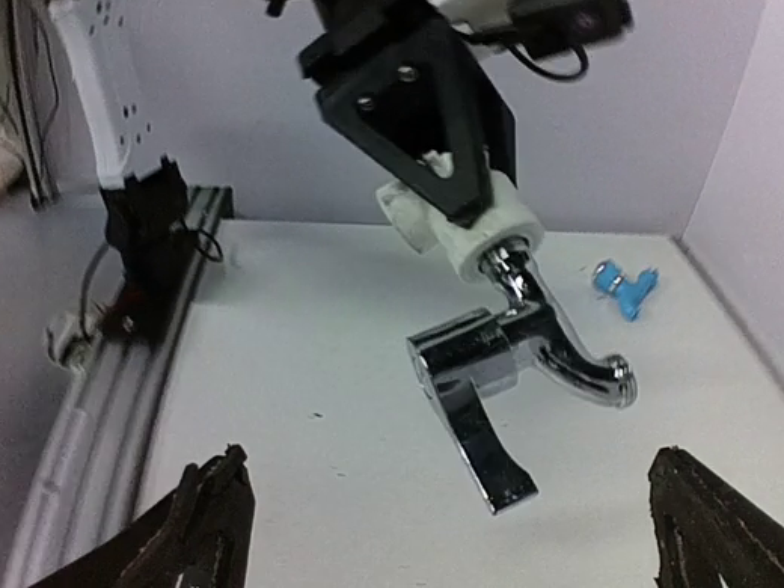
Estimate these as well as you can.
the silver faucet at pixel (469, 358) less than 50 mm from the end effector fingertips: No
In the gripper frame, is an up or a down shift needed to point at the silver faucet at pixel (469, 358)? Down
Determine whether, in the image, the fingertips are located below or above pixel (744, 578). Above
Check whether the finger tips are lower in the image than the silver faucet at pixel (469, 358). Yes
